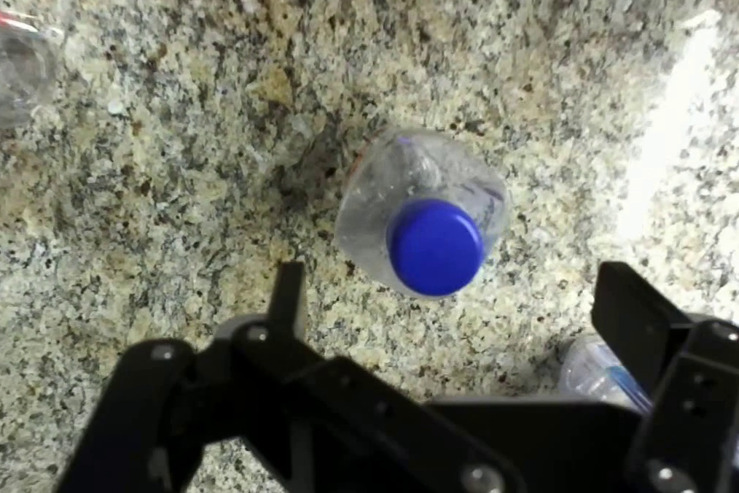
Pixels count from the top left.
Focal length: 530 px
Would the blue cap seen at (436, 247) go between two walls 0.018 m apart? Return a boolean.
false
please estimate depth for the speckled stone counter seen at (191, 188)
0.347 m
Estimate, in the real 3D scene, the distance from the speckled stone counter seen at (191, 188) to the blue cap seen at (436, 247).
0.226 m
